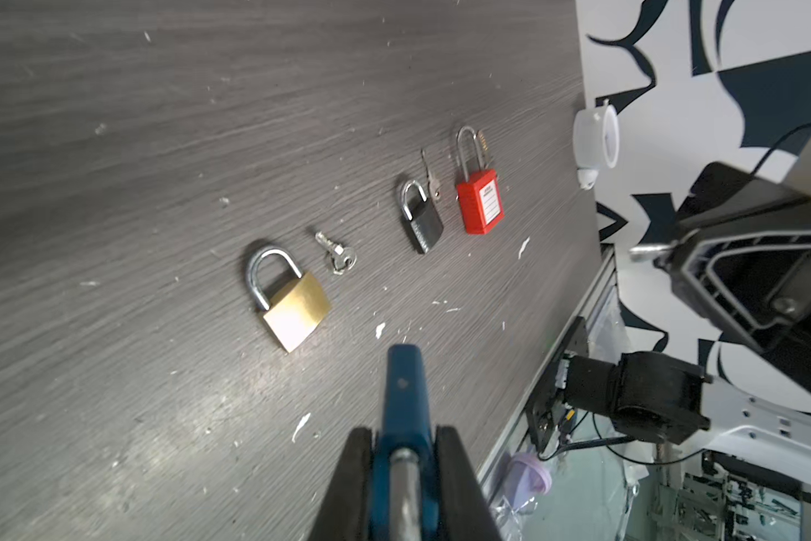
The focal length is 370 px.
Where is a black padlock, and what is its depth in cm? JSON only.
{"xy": [422, 219], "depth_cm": 27.7}
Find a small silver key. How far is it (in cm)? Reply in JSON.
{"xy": [340, 253], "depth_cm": 23.1}
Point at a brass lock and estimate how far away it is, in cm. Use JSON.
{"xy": [296, 308], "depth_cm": 20.2}
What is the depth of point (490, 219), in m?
0.33
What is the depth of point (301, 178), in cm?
21.4
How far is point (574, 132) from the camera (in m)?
0.55
